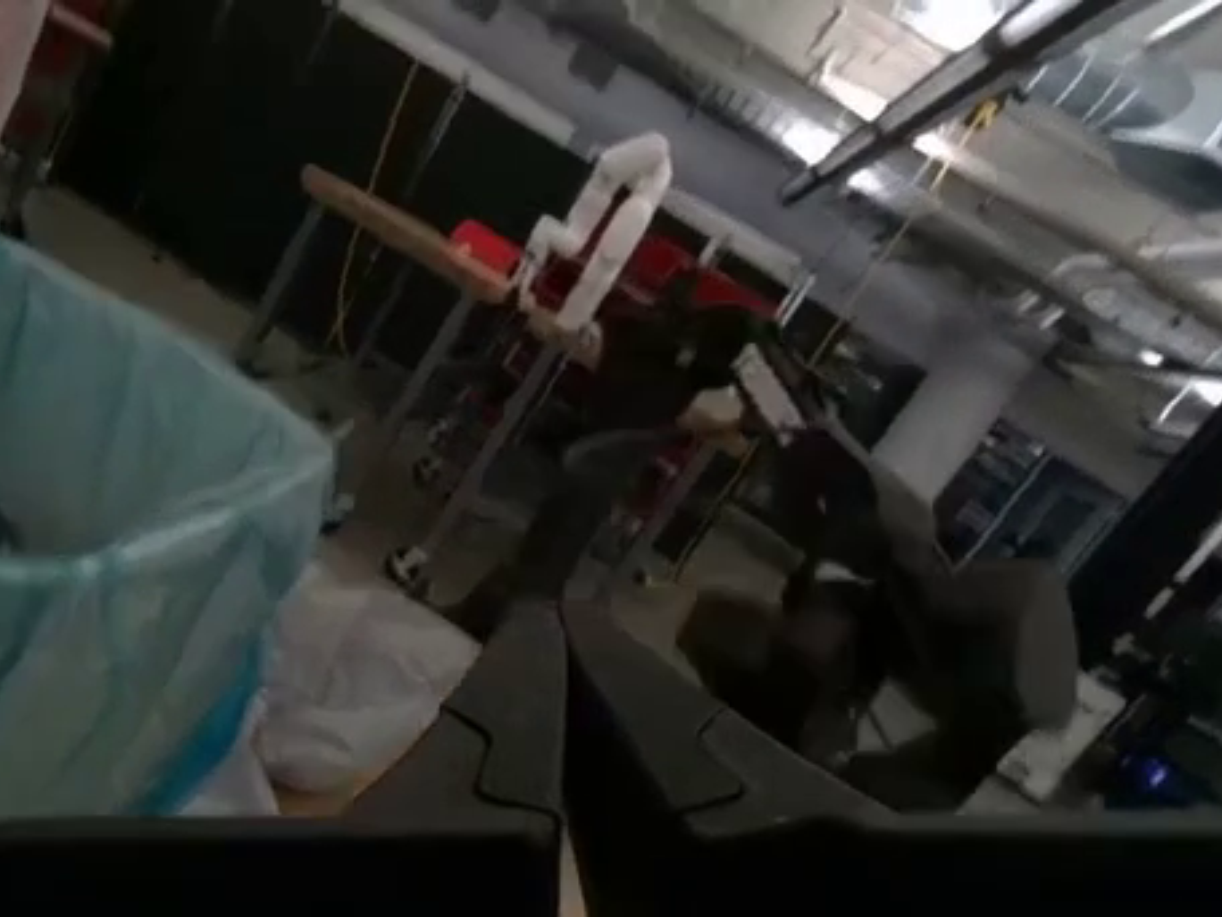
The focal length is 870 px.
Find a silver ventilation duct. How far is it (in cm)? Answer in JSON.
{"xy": [1217, 135], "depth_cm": 324.0}
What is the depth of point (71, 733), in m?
0.219
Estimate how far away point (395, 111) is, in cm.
470.1
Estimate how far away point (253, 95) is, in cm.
469.0
